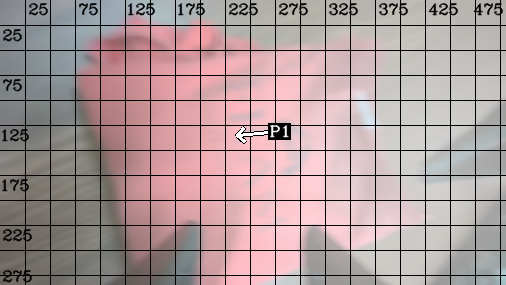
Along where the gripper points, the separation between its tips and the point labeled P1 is 9.1 cm.
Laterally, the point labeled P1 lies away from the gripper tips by 1.1 cm left.
